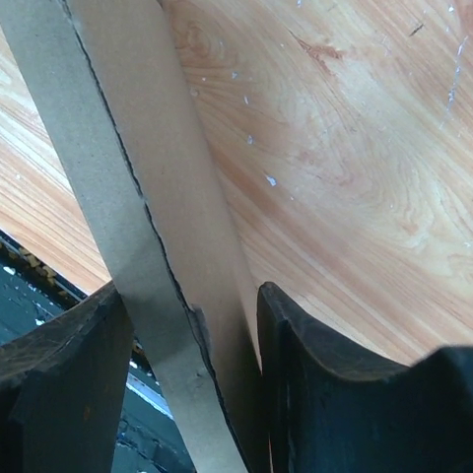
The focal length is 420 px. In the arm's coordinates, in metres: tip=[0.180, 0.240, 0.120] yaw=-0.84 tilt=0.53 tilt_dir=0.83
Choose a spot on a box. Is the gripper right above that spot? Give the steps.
Box: at (134, 168)
Where the gripper would land: (195, 284)
Error right in the picture ≈ -0.010 m
Error up in the picture ≈ 0.048 m
Picture right, in the arm's axes = (cos(yaw), sin(yaw)) = (cos(-0.84), sin(-0.84)) = (0.667, -0.745)
Picture up, in the arm's axes = (-sin(yaw), cos(yaw)) = (0.745, 0.667)
Move = error right · picture right + error up · picture up = -0.010 · (0.667, -0.745) + 0.048 · (0.745, 0.667) = (0.029, 0.039) m
Target = tip + move = (0.180, 0.240) + (0.029, 0.039) = (0.209, 0.279) m
Length of the move = √(0.029² + 0.039²) = 0.049 m
Lined up (within 0.02 m)? 0.049 ≥ 0.02, so no
